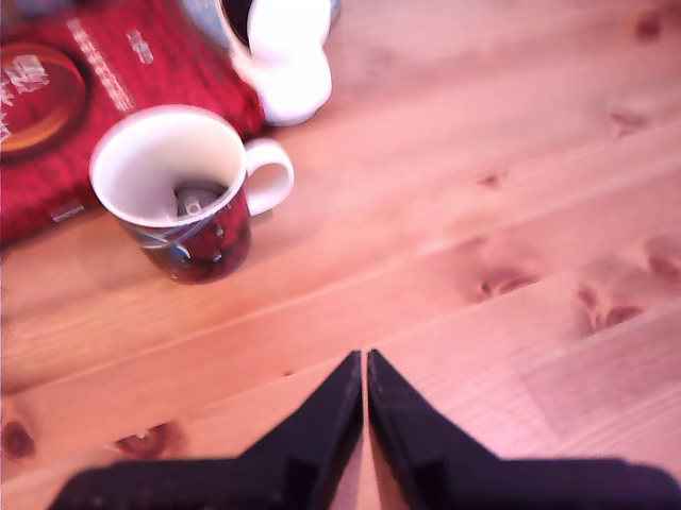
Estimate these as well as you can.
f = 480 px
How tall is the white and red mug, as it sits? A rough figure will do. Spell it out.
three inches
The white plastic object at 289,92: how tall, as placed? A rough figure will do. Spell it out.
two inches
